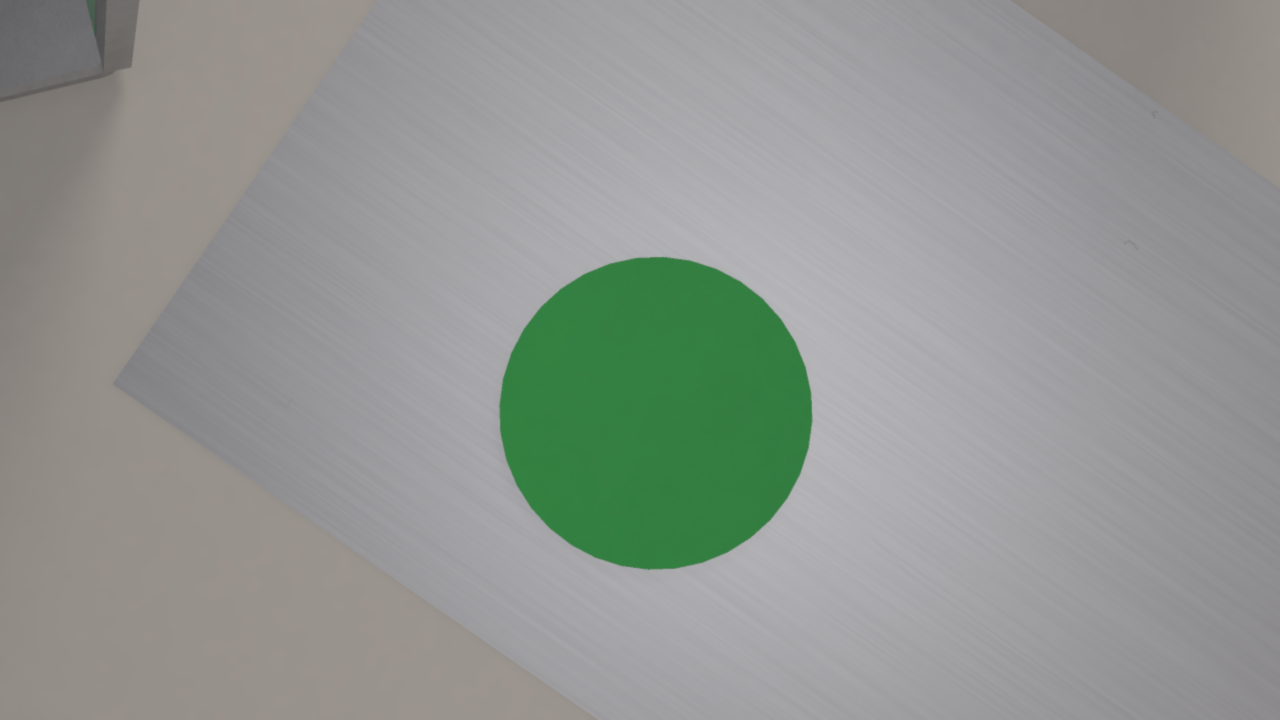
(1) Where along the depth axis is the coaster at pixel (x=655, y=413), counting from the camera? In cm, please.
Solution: 65.5
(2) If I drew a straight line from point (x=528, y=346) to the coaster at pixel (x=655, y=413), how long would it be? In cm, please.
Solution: 4.1
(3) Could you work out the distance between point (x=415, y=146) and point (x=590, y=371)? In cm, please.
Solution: 8.3
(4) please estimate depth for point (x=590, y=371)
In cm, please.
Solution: 65.5
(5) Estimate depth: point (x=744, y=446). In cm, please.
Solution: 65.5
